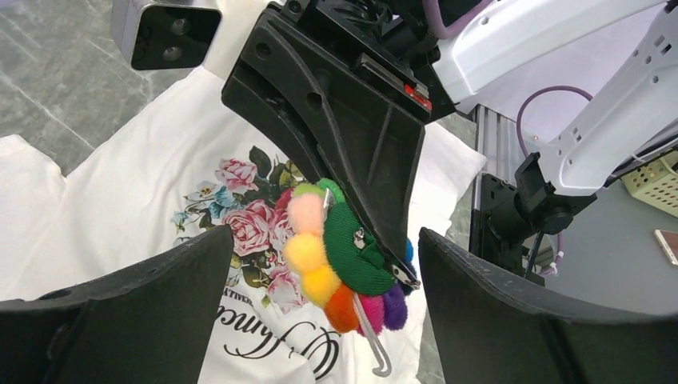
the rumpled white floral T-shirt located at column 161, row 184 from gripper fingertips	31 cm.
